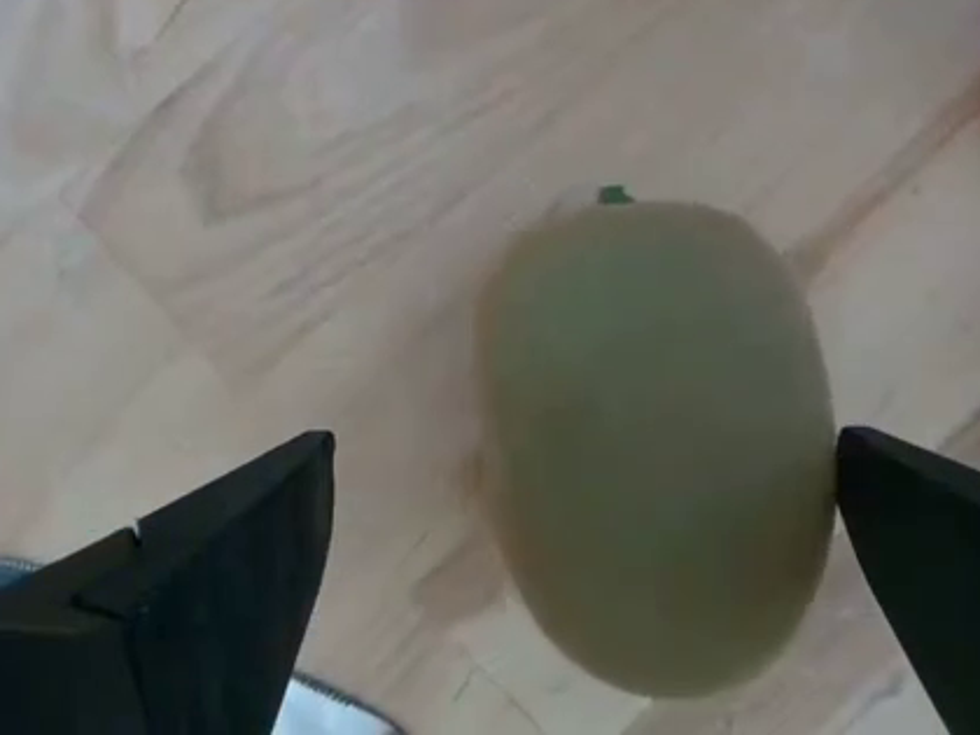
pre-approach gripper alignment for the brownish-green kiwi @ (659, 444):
right by 0.011 m; up by 0.002 m
